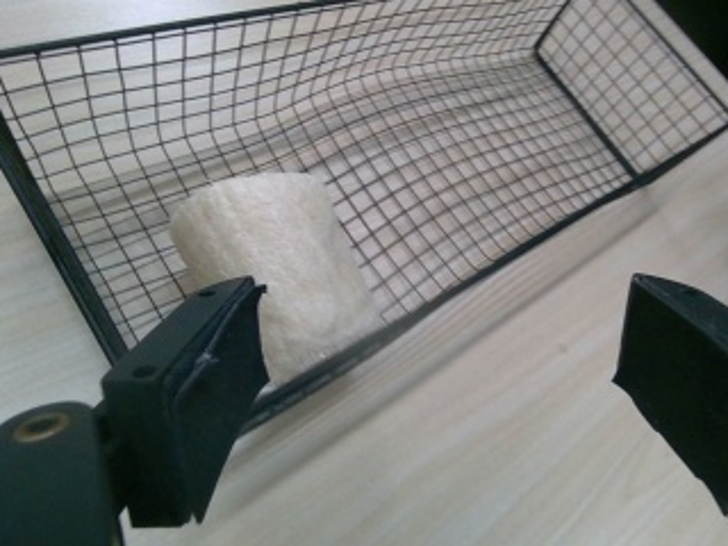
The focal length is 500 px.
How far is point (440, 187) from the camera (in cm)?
30.6
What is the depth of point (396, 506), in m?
0.217
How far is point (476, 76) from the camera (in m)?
0.362
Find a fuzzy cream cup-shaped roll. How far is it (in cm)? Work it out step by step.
Location: (253, 226)
Endpoints: (229, 181), (328, 355)
Apparent size = √((328 − 229)² + (355 − 181)²) = 200 px
Actual size ≈ 7.2 cm
Distance = focal length × actual size / apparent size = 500 × 7.2 / 200 = 18.0 cm
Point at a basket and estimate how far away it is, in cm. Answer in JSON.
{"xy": [478, 117], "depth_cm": 34.6}
